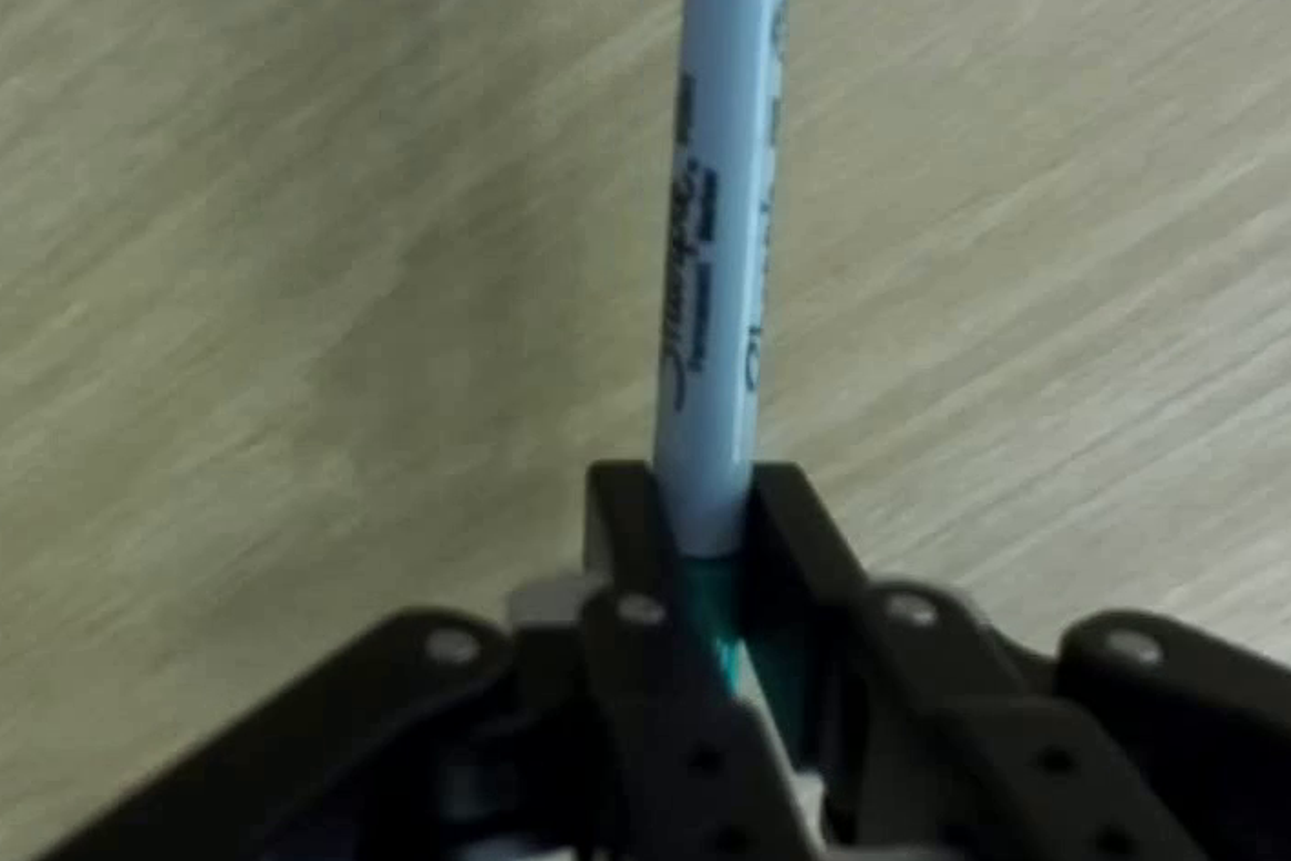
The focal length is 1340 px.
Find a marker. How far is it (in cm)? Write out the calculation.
Location: (724, 148)
Edges: (668, 220), (768, 227)
Size in the image = √((768 - 668)² + (227 - 220)²) = 100 px
Actual size ≈ 1.1 cm
Distance = focal length × actual size / size in the image = 1340 × 1.1 / 100 = 14.7 cm
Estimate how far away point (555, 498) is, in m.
0.185
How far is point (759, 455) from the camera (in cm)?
18.7
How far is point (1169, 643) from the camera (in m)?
0.119
